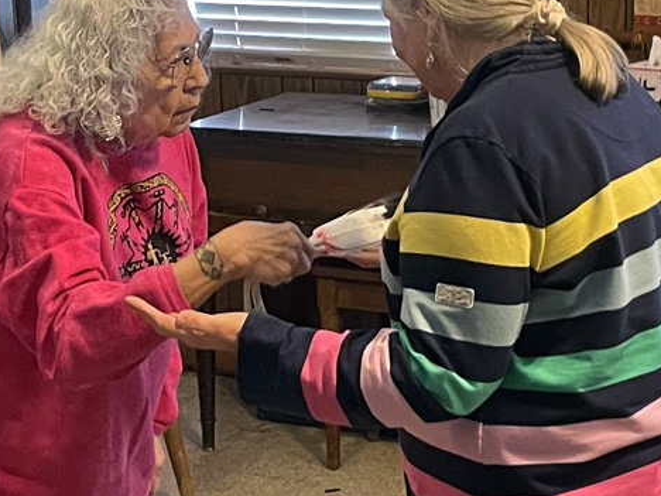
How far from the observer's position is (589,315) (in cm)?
141

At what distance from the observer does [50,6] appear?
6.03 ft

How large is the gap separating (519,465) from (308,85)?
2596 mm

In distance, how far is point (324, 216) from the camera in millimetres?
3383

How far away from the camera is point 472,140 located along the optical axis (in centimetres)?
135

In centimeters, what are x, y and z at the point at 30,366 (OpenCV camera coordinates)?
(-40, 16, 173)

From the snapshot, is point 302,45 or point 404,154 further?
point 302,45

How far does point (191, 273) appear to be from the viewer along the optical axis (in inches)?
62.0

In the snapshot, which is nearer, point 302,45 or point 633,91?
point 633,91

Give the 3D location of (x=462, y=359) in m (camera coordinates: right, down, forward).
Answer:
(0.13, 0.11, 1.35)

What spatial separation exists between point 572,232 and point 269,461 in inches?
88.3

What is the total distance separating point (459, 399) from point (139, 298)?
0.40 metres

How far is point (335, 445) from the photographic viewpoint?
340 centimetres

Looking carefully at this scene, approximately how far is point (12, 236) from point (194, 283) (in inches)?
9.2

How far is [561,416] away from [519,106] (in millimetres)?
337

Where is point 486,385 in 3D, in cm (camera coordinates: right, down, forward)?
(16, 14, 137)

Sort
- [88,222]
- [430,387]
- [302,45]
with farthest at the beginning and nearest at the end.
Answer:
[302,45], [88,222], [430,387]

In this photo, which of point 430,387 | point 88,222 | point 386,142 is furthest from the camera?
point 386,142

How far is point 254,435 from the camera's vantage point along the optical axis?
367 centimetres

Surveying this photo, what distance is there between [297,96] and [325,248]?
2.01 metres

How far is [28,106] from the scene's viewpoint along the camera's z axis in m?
1.72

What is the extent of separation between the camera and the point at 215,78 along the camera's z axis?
13.2 feet
